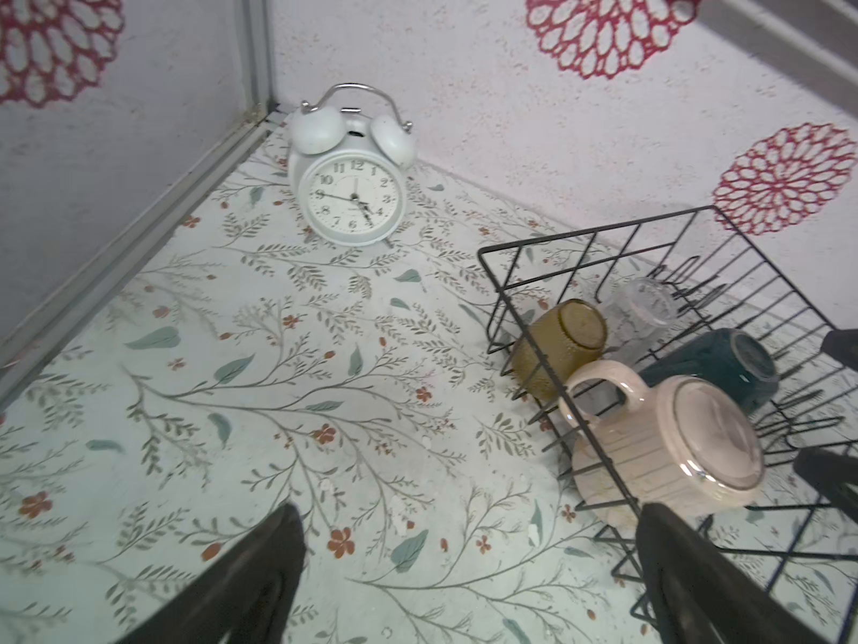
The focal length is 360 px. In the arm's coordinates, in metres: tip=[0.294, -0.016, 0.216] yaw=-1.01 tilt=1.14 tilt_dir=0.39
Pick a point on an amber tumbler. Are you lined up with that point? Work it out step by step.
Amber tumbler: at (568, 331)
Where the gripper would land if lowered straight down: (381, 575)
Error right in the image: about 0.115 m
Error up in the image: about 0.153 m
Image right, in the arm's axes = (cos(yaw), sin(yaw)) = (cos(-1.01), sin(-1.01)) = (0.532, -0.847)
Image up, in the arm's axes = (-sin(yaw), cos(yaw)) = (0.847, 0.532)
Move = error right * image right + error up * image up = 0.115 * (0.532, -0.847) + 0.153 * (0.847, 0.532) = (0.191, -0.016) m
New position = tip + move = (0.294, -0.016) + (0.191, -0.016) = (0.485, -0.032) m
Distance to move = sqrt(0.191^2 + (-0.016)^2) = 0.192 m
Lined up (within 0.02 m)? 0.192 >= 0.02, so no
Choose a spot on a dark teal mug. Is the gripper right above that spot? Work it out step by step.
Dark teal mug: at (726, 358)
Where the gripper would land if lowered straight down: (381, 575)
Error right in the image: about 0.248 m
Error up in the image: about 0.138 m
Image right, in the arm's axes = (cos(yaw), sin(yaw)) = (cos(-1.01), sin(-1.01)) = (0.532, -0.847)
Image up, in the arm's axes = (-sin(yaw), cos(yaw)) = (0.847, 0.532)
Move = error right * image right + error up * image up = 0.248 * (0.532, -0.847) + 0.138 * (0.847, 0.532) = (0.249, -0.137) m
New position = tip + move = (0.294, -0.016) + (0.249, -0.137) = (0.543, -0.153) m
Distance to move = sqrt(0.249^2 + (-0.137)^2) = 0.284 m
Lined up (within 0.02 m)? 0.284 >= 0.02, so no
